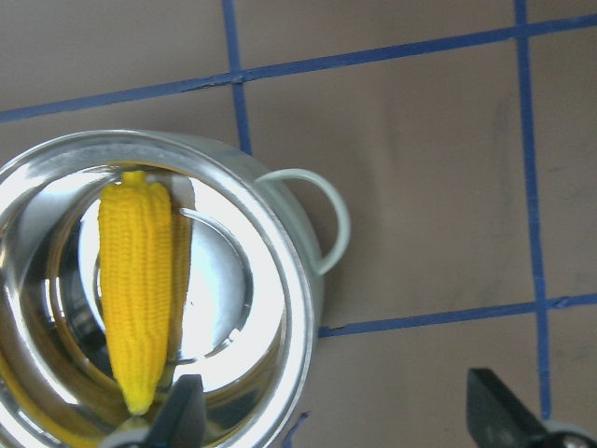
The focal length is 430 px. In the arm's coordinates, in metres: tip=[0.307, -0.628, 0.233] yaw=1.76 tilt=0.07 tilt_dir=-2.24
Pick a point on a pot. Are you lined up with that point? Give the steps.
Pot: at (227, 184)
Where the gripper would land: (327, 275)
Gap right in the image ≈ -0.059 m
Gap up in the image ≈ 0.079 m
Image right, in the arm's axes = (cos(yaw), sin(yaw)) = (cos(1.76), sin(1.76)) = (-0.188, 0.982)
Image up, in the arm's axes = (-sin(yaw), cos(yaw)) = (-0.982, -0.188)
Move = gap right × image right + gap up × image up = -0.059 × (-0.188, 0.982) + 0.079 × (-0.982, -0.188) = (-0.066, -0.073) m
Target = tip + move = (0.307, -0.628) + (-0.066, -0.073) = (0.241, -0.701) m
Length of the move = √((-0.066)² + (-0.073)²) = 0.098 m
Lined up (within 0.02 m)? 0.098 ≥ 0.02, so no
